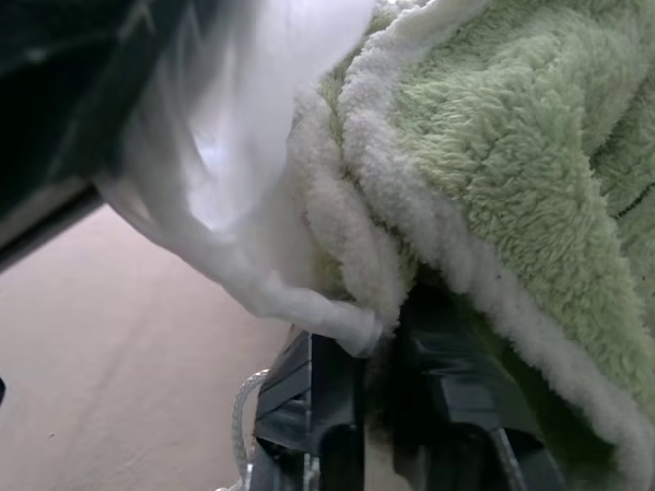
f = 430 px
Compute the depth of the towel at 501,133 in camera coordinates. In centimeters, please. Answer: Around 6.6 cm
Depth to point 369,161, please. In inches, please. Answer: Around 2.6 in
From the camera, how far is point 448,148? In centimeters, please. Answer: Around 6.6 cm
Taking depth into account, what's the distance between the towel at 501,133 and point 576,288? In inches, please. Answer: Around 1.1 in
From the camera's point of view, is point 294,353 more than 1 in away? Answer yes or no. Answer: Yes
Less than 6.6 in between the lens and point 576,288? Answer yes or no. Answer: Yes
